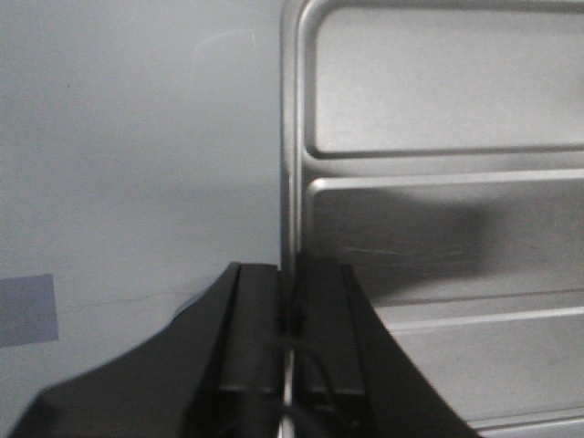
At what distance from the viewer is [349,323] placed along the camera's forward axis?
0.09 metres

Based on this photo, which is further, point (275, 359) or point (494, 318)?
point (494, 318)

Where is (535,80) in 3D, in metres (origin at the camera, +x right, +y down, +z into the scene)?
(0.071, -0.033, 0.126)

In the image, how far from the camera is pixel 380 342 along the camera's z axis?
0.08 meters

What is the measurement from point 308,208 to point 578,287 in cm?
9.1

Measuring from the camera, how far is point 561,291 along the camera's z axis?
141mm

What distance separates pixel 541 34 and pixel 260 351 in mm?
115

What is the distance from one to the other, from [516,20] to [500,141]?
0.03 meters

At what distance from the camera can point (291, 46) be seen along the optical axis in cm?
11.6

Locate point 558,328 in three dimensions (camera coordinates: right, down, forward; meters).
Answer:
(0.089, 0.042, 0.146)

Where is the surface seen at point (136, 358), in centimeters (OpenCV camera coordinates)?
(-2.4, 2.6, 7.3)

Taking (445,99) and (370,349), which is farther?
(445,99)

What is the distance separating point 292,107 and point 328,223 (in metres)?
0.03

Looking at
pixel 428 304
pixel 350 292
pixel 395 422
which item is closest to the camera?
pixel 395 422

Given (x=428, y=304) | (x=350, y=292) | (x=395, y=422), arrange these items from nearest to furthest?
(x=395, y=422) < (x=350, y=292) < (x=428, y=304)

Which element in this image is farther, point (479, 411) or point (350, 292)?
point (479, 411)

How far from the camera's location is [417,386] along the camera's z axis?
7.0 cm

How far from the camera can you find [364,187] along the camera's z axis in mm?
124

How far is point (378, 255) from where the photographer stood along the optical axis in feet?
0.43

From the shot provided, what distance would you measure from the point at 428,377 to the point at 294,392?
3.70 inches

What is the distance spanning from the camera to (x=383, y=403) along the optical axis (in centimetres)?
6.5

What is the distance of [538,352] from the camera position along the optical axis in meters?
0.15

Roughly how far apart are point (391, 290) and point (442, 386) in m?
0.04
